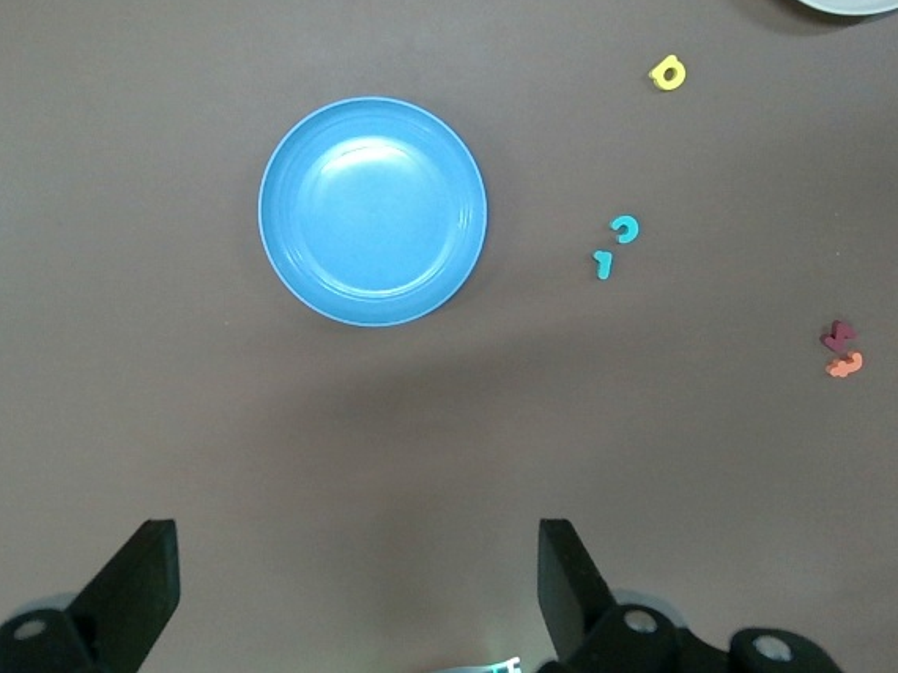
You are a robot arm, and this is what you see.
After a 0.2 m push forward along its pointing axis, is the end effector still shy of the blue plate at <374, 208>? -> yep
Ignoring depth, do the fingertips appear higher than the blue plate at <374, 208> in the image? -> nope
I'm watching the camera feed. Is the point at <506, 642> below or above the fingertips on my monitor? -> below
